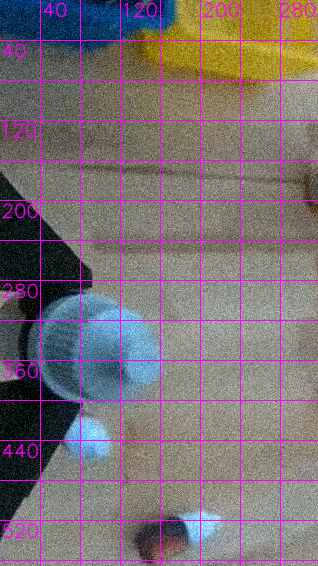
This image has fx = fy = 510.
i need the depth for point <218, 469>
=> 11.5 inches.
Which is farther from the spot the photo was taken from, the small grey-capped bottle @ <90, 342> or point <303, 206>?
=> Point <303, 206>.
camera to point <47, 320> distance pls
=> 3.1 inches.
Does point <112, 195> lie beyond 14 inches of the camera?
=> Nope.
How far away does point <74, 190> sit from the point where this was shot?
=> 10.2 inches.
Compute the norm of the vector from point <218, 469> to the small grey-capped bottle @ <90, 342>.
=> 9.7 inches.
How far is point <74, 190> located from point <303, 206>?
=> 6.1 inches.
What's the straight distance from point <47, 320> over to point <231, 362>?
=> 9.1 inches.
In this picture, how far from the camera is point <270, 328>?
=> 12.4 inches.
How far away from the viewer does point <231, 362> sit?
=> 11.8 inches.
